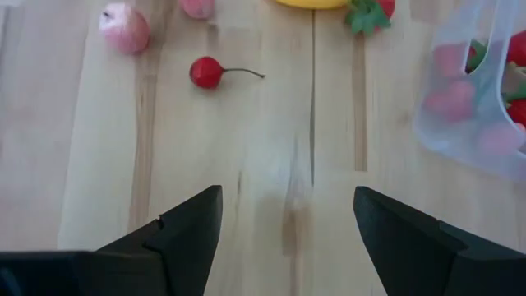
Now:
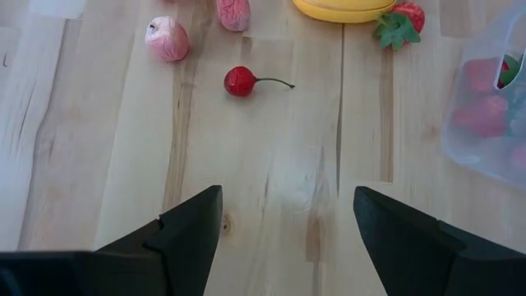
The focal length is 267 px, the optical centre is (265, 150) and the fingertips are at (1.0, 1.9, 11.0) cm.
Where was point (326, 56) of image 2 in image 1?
[297, 43]
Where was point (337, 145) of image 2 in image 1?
[310, 136]
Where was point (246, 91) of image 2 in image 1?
[214, 82]
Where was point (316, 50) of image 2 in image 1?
[285, 38]
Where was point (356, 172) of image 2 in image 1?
[331, 163]
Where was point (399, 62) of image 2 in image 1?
[370, 48]
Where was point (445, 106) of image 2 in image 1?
[416, 91]
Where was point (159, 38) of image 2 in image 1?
[116, 27]
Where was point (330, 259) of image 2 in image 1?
[308, 253]
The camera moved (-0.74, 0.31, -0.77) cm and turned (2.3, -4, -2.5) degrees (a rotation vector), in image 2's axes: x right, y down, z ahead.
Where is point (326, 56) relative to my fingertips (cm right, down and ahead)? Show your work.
Same point in image 1: (297, 43)
Lens distortion: small
Corrected for the turn = (297, 43) rotated by (-2.3, 4, 2.5) degrees = (320, 56)
Shift in x = 320 - 326 = -6 px, too small to triangulate
Depth ≈ 22.5 cm
Right of the camera = (x - centre x) * depth / focal length = (326 - 265) * 22.5 / 267 = 5.1 cm
Down from the camera = (y - centre y) * depth / focal length = (56 - 150) * 22.5 / 267 = -7.9 cm
From the fingertips = (right, down, depth) - fingertips = (5.1, -7.9, 22.5) - (1.0, 1.9, 11.0) = (4.1, -9.8, 11.5) cm
Is that point where the fingertips would close? no
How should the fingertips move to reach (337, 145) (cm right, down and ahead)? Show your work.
Same point in image 1: (310, 136)
Lens distortion: small
Corrected for the turn = (310, 136) rotated by (-2.3, 4, 2.5) degrees = (330, 149)
Shift in x = 330 - 337 = -7 px, too small to triangulate
Depth ≈ 21.2 cm
Right of the camera = (x - centre x) * depth / focal length = (337 - 265) * 21.2 / 267 = 5.7 cm
Down from the camera = (y - centre y) * depth / focal length = (145 - 150) * 21.2 / 267 = -0.4 cm
From the fingertips = (right, down, depth) - fingertips = (5.7, -0.4, 21.2) - (1.0, 1.9, 11.0) = (4.7, -2.3, 10.2) cm
Is that point where the fingertips would close? no
